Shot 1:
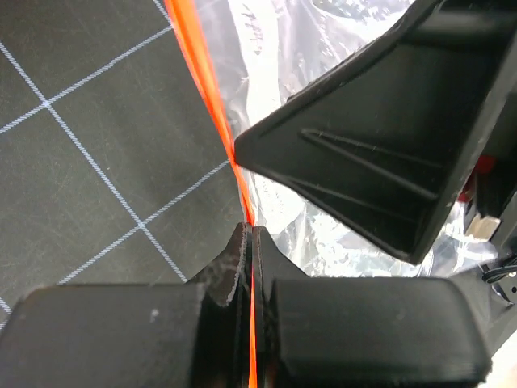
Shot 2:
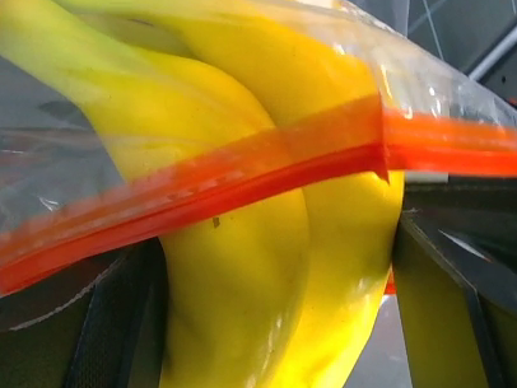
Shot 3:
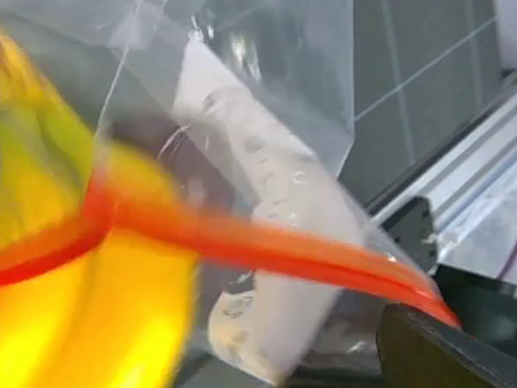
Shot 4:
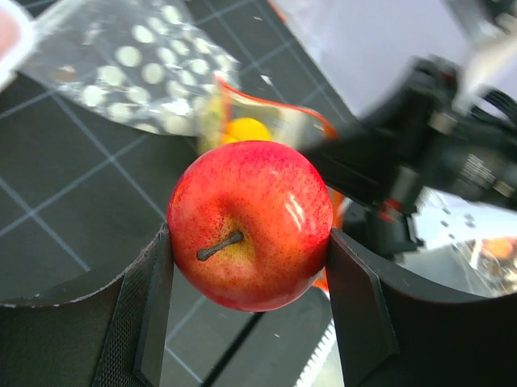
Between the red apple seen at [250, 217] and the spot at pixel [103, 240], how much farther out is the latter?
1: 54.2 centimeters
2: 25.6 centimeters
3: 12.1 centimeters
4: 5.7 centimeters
2: 25.6 centimeters
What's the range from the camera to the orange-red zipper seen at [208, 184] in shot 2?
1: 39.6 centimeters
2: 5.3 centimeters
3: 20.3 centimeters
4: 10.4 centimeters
4: 10.4 centimeters
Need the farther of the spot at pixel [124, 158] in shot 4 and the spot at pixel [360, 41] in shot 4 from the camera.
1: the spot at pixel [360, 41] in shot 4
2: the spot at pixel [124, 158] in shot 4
1: the spot at pixel [360, 41] in shot 4
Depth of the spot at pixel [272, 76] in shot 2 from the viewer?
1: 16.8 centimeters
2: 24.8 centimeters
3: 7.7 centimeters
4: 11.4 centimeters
4: 11.4 centimeters
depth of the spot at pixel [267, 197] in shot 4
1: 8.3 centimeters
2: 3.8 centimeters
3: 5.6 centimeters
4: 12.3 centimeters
4: 12.3 centimeters
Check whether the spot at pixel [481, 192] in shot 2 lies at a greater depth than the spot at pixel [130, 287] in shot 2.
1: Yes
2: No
1: Yes
